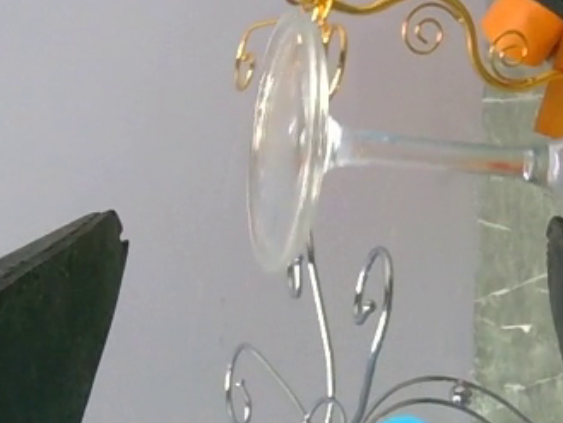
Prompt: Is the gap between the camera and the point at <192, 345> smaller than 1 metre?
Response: yes

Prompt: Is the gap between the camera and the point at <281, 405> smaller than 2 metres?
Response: yes

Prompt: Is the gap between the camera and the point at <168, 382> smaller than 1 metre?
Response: yes

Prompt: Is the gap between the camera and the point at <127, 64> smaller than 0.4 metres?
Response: no

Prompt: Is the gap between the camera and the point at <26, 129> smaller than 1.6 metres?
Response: yes

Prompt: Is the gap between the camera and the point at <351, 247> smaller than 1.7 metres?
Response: yes

